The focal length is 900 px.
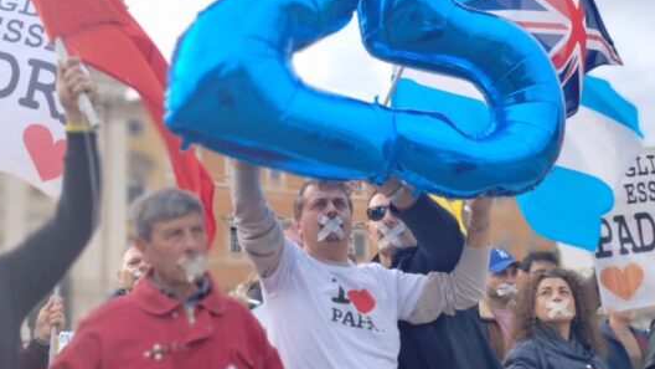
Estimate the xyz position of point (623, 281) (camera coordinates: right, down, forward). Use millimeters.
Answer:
(1993, 652, 6056)

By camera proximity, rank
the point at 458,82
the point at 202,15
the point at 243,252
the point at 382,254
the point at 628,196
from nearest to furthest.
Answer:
the point at 202,15 → the point at 243,252 → the point at 382,254 → the point at 458,82 → the point at 628,196

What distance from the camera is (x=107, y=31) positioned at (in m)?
2.99

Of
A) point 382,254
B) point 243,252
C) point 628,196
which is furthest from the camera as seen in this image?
point 628,196

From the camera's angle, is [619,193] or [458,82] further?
[619,193]

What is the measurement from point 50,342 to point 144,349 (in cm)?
168

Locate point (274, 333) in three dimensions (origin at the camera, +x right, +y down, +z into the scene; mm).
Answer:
(-171, 484, 2905)

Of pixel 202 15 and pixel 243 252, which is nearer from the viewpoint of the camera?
pixel 202 15

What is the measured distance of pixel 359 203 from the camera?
3.89m

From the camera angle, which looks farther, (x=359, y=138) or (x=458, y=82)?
(x=458, y=82)

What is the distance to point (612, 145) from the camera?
197 inches

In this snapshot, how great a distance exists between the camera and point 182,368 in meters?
2.35

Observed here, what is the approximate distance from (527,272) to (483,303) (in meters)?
0.77

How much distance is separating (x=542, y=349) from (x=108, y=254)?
65.0ft

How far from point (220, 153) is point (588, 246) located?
8.93ft

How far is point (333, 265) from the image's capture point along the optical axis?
3031 millimetres

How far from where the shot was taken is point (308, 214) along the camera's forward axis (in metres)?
3.05

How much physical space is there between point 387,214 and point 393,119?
0.74 m

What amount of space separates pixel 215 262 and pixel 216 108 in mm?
16643

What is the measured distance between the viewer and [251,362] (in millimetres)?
2459

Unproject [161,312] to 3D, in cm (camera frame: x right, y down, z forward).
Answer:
(-43, 33, 231)

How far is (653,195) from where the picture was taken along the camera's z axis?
6.15 m

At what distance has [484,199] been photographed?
3053 millimetres
